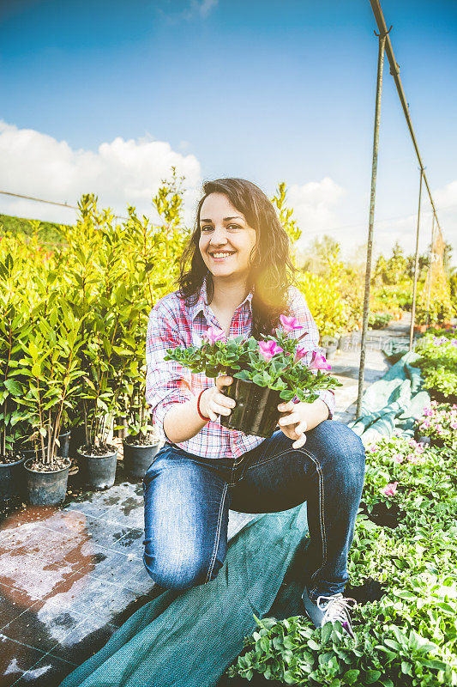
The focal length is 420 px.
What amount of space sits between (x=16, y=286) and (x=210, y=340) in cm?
189

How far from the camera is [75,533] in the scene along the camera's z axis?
6.99 ft

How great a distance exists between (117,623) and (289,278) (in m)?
1.50

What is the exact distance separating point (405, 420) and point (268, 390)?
2848mm

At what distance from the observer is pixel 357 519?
1.92 m

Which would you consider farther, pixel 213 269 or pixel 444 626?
pixel 213 269

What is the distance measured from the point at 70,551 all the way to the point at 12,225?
44.6 feet

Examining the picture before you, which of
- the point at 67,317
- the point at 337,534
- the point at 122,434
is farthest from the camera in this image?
the point at 122,434

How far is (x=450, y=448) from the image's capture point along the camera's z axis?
279 cm

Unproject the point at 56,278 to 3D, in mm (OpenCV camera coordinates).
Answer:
(-1056, -397, 2555)

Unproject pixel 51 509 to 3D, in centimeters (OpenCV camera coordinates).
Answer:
(-100, 94, 236)

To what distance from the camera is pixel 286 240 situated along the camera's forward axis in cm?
182

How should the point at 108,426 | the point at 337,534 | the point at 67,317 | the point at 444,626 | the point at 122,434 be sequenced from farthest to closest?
the point at 122,434, the point at 108,426, the point at 67,317, the point at 337,534, the point at 444,626

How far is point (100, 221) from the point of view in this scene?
15.0 ft

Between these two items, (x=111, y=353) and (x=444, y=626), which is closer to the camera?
(x=444, y=626)

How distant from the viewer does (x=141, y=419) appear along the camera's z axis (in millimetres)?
2906

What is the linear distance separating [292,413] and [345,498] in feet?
1.18

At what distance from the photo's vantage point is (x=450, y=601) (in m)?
1.18

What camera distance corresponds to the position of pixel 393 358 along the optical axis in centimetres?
907

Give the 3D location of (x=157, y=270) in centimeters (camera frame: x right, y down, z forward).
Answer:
(-54, -55, 318)

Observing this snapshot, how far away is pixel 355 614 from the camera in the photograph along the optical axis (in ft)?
4.41

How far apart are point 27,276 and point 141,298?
0.92m

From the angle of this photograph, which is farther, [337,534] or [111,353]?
[111,353]
